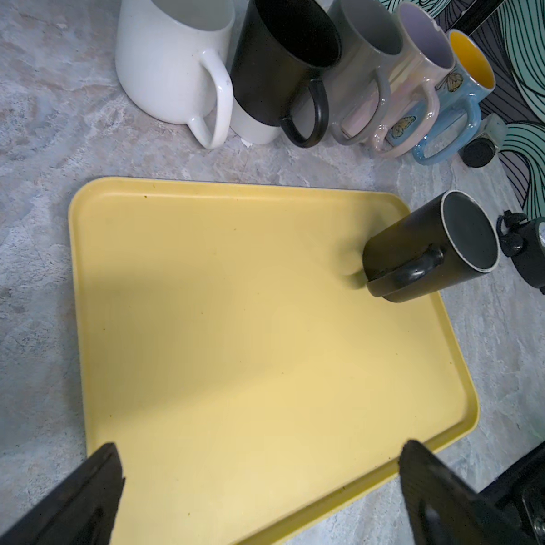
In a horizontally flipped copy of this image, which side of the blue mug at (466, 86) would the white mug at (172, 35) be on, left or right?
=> right
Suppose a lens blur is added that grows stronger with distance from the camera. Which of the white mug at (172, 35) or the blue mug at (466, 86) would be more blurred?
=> the blue mug
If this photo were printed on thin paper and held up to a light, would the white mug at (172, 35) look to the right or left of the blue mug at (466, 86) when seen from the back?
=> right
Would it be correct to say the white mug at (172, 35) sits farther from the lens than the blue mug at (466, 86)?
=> no
